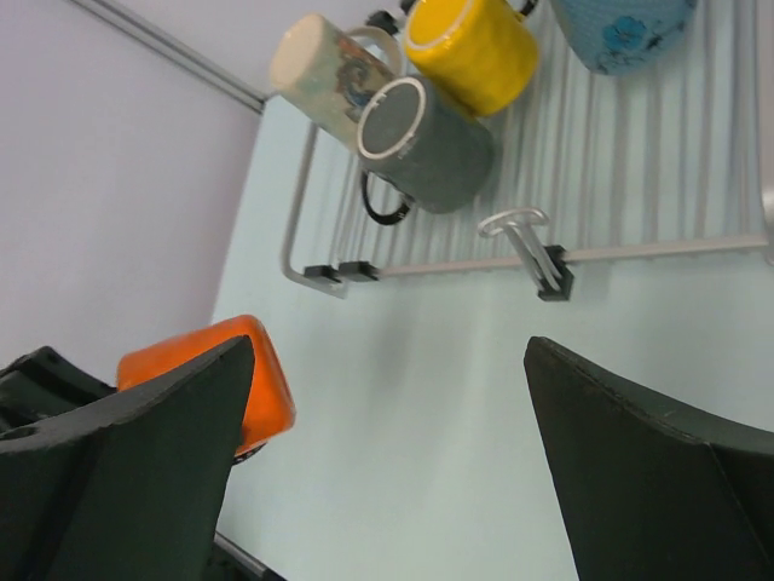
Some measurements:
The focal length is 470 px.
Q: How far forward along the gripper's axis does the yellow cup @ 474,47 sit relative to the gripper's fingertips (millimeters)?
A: Roughly 293 millimeters ahead of the tips.
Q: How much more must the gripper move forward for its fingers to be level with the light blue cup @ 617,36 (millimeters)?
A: 245 millimeters.
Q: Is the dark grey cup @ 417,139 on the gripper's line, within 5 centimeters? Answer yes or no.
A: no
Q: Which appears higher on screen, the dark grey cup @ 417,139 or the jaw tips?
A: In the photo, the dark grey cup @ 417,139 appears higher than the jaw tips.
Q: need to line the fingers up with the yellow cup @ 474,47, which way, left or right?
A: Pretty sure it's right.
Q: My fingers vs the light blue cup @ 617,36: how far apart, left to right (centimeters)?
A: For the light blue cup @ 617,36: 15.7 centimeters right.
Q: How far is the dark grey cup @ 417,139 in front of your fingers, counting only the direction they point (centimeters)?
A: That'd be 22.7 centimeters.
